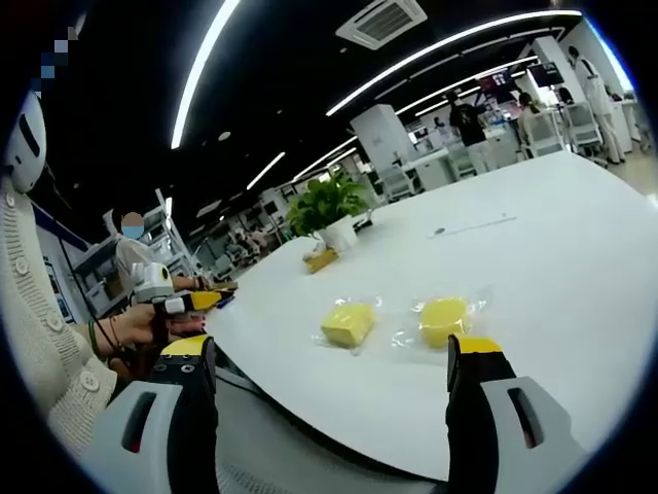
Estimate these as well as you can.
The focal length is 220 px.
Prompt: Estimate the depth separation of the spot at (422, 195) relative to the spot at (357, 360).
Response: 81.3 cm

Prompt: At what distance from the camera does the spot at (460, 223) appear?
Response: 57.7 cm

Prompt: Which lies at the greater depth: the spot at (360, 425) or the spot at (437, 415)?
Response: the spot at (360, 425)

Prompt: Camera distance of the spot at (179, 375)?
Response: 6.1 cm

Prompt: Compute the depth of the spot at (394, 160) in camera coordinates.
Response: 520.0 cm

